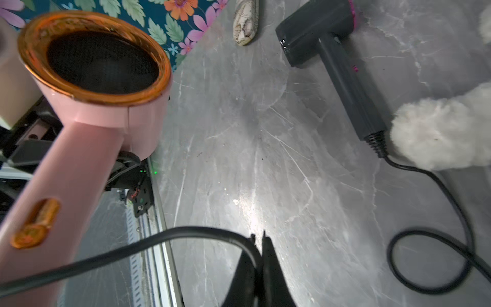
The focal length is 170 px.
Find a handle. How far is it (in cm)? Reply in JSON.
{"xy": [364, 115], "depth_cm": 22.9}
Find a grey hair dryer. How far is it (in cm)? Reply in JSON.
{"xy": [312, 31], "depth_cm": 27.4}
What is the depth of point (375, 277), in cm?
20.6
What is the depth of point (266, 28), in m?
0.41
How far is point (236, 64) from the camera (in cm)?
42.8
